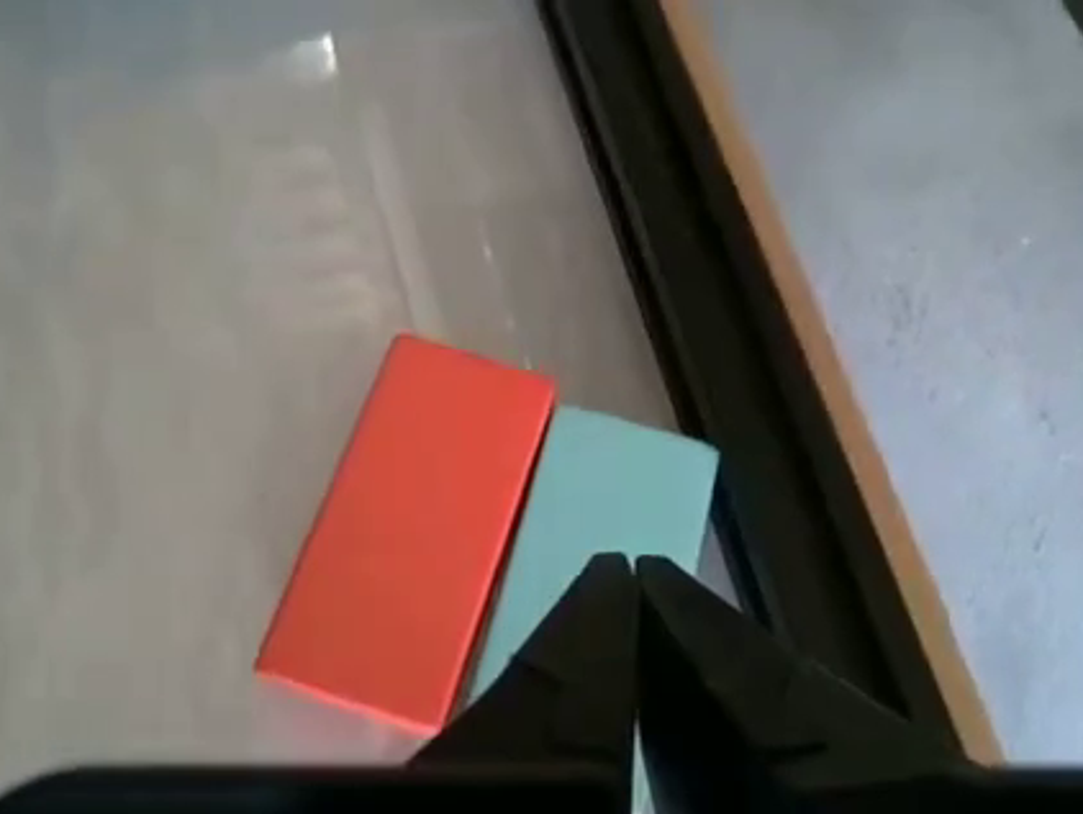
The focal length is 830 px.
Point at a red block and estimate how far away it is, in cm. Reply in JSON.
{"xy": [370, 638], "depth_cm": 12.4}
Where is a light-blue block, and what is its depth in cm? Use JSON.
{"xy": [622, 486], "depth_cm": 13.6}
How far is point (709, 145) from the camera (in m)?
0.160
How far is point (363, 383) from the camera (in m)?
0.156
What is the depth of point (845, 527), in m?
0.136
